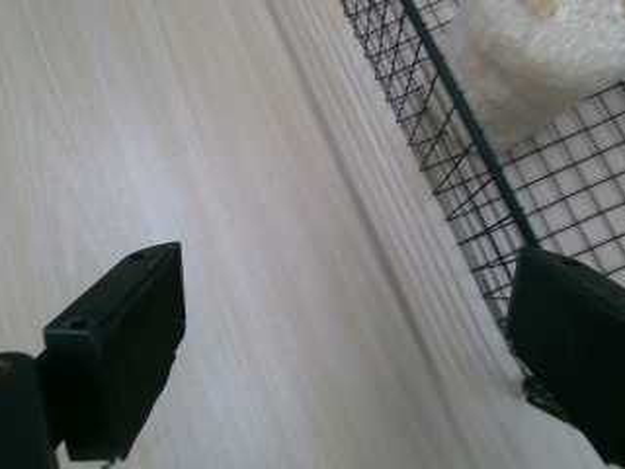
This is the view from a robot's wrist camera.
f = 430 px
Let me know the depth of pixel (579, 202). [meters] Return JSON.
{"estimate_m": 0.200}
Let me know the depth of pixel (215, 149). [meters] Return JSON.
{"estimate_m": 0.218}
Let me know the depth of pixel (225, 77). [meters] Return JSON.
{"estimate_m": 0.225}
Let me know the depth of pixel (624, 440). [meters] Return JSON.
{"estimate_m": 0.067}
Let me know the depth of pixel (622, 344). [meters] Return JSON.
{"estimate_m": 0.067}
Let me know the depth of pixel (325, 393). [meters] Return JSON.
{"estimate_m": 0.194}
How much distance separates the camera from pixel (278, 374) (meters)? Return JSON.
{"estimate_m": 0.197}
